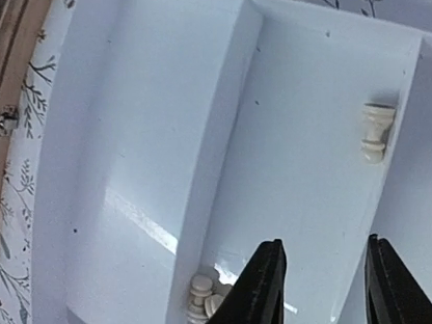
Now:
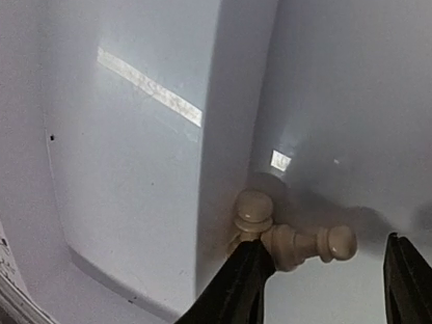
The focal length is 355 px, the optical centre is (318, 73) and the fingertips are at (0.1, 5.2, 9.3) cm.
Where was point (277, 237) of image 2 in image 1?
[212, 301]
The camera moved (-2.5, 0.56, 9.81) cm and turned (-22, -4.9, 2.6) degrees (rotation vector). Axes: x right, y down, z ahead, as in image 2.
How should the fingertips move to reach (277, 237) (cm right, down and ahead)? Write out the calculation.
Same point in image 1: (212, 301)
Lens distortion: too large to triangulate
Depth by eye ≈ 10.0 cm
Right of the camera ≈ -1.2 cm
Down from the camera ≈ 5.0 cm
Offset = (right, down, depth) - fingertips = (-1.2, 5.0, 10.0) - (0.1, 5.2, 9.3) = (-1.3, -0.2, 0.7) cm
Would the fingertips close on that exact spot? maybe
